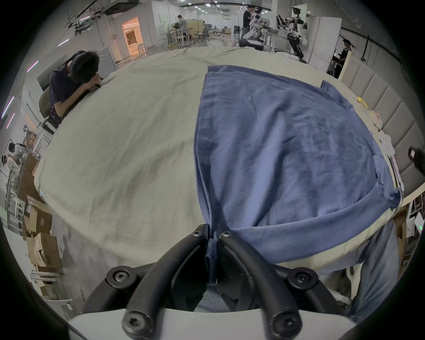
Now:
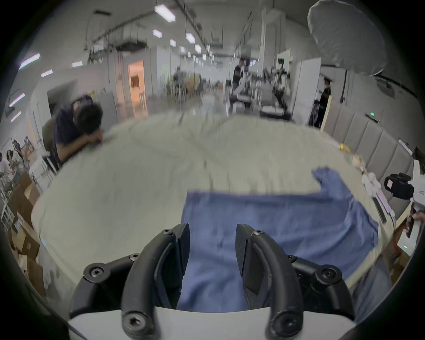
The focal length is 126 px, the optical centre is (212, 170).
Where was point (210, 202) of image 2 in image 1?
[220, 95]
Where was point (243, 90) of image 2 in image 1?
[254, 35]
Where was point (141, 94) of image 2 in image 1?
[140, 46]
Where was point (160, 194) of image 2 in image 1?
[162, 96]
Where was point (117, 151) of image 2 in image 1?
[117, 83]
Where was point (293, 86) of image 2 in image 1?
[310, 37]
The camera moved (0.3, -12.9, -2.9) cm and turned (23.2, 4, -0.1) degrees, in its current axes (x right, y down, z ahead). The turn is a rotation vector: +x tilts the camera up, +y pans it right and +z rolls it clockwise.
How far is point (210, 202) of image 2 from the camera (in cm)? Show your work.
Same point in image 1: (220, 95)
Lens distortion: too large to triangulate
Depth ≈ 30.5 cm
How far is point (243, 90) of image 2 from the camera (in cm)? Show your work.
Same point in image 1: (254, 35)
Lens distortion: too large to triangulate
Depth ≈ 338.4 cm
